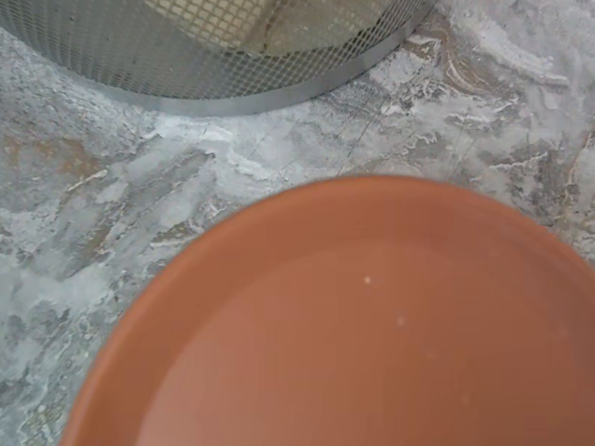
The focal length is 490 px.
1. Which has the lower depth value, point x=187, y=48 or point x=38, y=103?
point x=187, y=48
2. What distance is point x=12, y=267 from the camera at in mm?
192 mm
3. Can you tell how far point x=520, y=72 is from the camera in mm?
186 mm
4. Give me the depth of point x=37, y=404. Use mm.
181 mm
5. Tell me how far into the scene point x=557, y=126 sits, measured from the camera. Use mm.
180 mm
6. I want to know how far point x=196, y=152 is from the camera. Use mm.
194 mm
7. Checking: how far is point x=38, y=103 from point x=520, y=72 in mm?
192 mm
